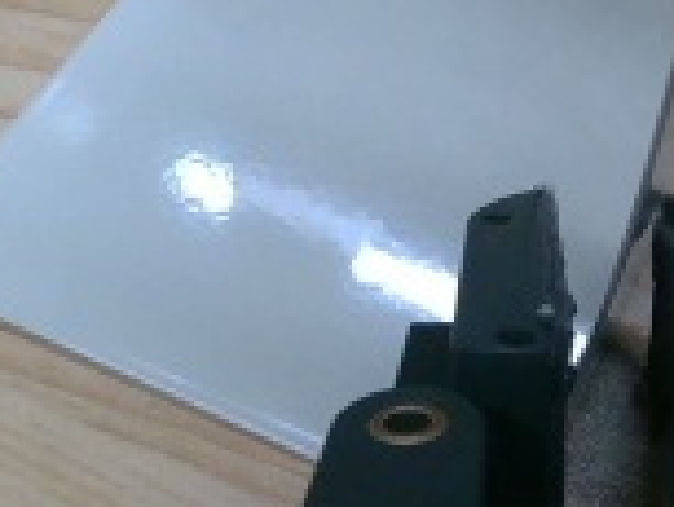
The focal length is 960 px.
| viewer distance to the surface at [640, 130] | 124 mm |
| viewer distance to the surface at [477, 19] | 138 mm |
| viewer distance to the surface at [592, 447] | 104 mm |
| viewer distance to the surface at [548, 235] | 86 mm |
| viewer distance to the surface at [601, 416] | 106 mm |
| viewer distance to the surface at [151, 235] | 129 mm |
